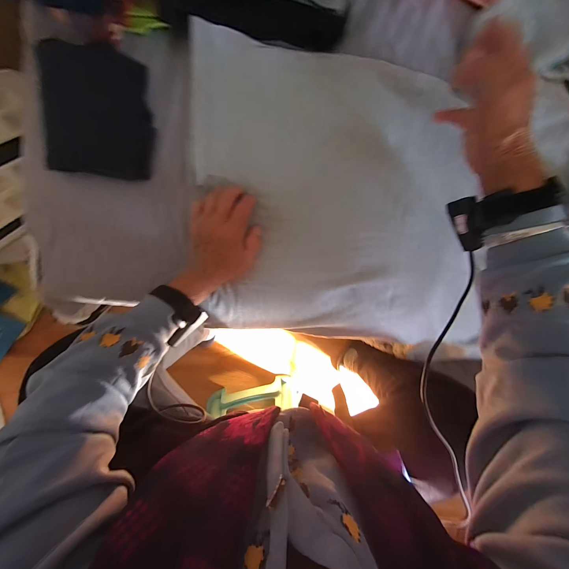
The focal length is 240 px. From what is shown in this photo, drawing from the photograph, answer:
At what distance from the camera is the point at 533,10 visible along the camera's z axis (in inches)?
12.89

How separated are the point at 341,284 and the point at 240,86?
31.5cm

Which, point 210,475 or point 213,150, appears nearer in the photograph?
point 210,475

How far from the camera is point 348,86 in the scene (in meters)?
0.334

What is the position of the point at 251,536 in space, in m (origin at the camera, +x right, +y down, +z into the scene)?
(-0.022, 0.172, 0.164)

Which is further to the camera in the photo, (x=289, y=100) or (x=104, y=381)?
(x=289, y=100)

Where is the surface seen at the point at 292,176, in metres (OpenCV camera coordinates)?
(0.012, -0.162, 0.359)

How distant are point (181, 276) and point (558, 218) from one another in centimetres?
43.5

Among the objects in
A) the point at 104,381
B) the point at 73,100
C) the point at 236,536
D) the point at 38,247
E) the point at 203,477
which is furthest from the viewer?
the point at 38,247

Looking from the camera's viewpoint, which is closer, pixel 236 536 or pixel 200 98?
pixel 236 536

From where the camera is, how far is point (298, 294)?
14.80 inches

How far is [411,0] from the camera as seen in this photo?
0.355 metres

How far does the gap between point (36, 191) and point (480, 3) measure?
2.291ft

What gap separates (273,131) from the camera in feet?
1.153

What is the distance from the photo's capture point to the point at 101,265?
36.4 cm

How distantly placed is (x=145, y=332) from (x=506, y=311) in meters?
0.407

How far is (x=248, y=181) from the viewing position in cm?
35.2

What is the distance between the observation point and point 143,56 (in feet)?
1.078

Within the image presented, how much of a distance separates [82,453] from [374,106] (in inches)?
19.99

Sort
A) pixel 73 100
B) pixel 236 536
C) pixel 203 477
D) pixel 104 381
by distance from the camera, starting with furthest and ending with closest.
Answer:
pixel 73 100 > pixel 104 381 > pixel 203 477 > pixel 236 536

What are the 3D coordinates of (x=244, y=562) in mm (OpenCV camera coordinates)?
(-25, 174, 150)

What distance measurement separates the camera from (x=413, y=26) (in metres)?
0.359

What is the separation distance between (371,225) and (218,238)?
0.752 feet
